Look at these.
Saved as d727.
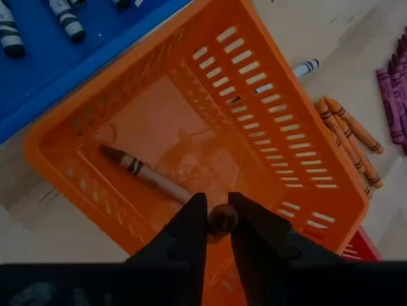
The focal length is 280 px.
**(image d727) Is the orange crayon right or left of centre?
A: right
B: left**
A

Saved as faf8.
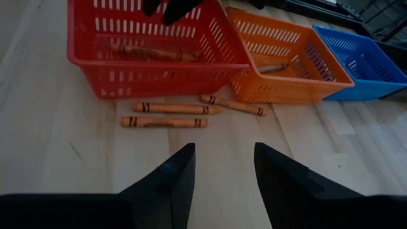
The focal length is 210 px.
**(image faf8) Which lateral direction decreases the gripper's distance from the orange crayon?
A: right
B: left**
B

